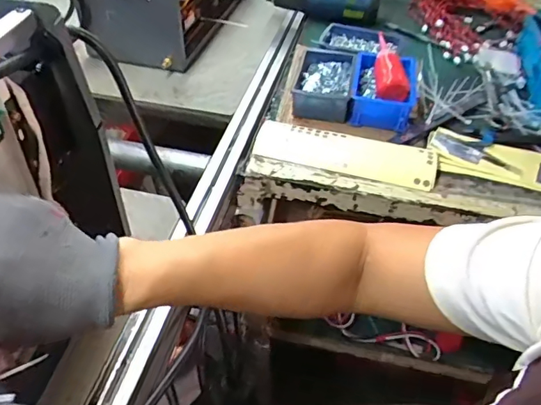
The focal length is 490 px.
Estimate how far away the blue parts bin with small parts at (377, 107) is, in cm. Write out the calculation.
Opposite edges: (373, 54), (373, 127)
Actual size ≈ 12.2 cm
Size in pixels = 127 − 54 = 73 px
Distance from the camera = focal length × actual size / size in pixels = 490 × 12.2 / 73 = 81.9 cm
